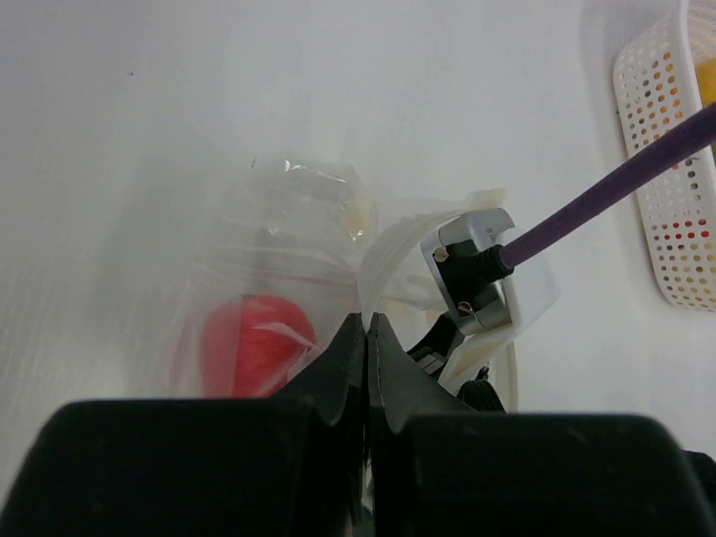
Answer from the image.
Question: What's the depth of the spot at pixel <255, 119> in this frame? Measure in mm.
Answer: The spot at pixel <255, 119> sits about 288mm away.

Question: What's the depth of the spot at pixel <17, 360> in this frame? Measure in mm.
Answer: The spot at pixel <17, 360> sits about 217mm away.

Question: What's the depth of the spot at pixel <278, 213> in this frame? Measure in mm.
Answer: The spot at pixel <278, 213> sits about 287mm away.

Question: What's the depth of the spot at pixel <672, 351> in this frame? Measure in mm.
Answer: The spot at pixel <672, 351> sits about 472mm away.

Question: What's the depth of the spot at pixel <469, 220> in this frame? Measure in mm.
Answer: The spot at pixel <469, 220> sits about 144mm away.

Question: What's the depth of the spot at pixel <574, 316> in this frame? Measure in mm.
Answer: The spot at pixel <574, 316> sits about 405mm away.

